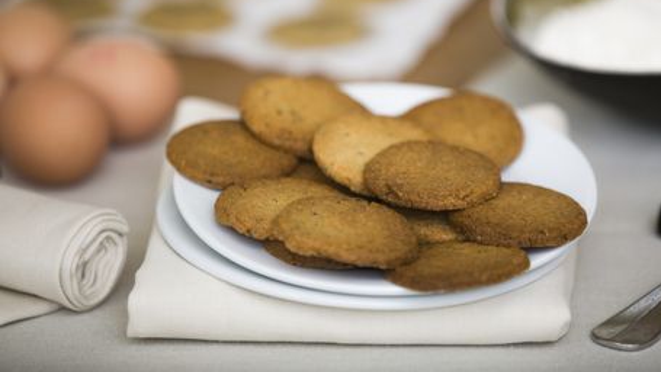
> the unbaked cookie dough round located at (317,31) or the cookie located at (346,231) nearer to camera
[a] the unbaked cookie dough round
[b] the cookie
[b] the cookie
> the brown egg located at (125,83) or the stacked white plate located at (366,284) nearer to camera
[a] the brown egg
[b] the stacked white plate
[b] the stacked white plate
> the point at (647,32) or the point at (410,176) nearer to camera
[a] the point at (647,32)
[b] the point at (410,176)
[b] the point at (410,176)
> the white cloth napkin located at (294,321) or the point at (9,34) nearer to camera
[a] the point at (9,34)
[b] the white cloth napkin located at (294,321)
[b] the white cloth napkin located at (294,321)
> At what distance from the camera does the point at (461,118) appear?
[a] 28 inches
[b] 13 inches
[a] 28 inches
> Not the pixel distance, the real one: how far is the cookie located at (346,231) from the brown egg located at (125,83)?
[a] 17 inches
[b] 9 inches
[b] 9 inches
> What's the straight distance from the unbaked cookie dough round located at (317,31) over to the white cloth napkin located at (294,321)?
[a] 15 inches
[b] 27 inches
[a] 15 inches
